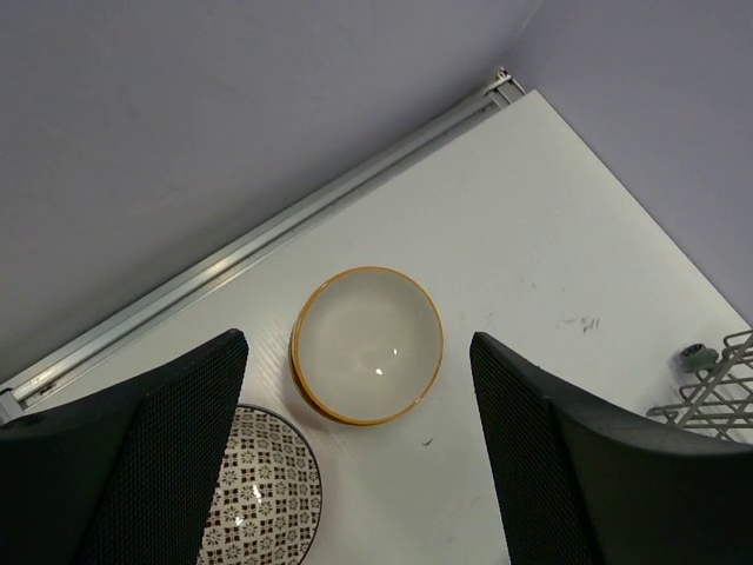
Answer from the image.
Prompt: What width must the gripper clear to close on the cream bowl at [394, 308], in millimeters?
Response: 114 mm

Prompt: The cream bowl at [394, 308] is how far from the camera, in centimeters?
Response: 36 cm

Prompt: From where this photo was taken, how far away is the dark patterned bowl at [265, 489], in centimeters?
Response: 32 cm

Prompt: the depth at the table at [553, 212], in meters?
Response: 0.51 m

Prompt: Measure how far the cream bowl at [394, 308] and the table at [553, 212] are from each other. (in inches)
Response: 10 in

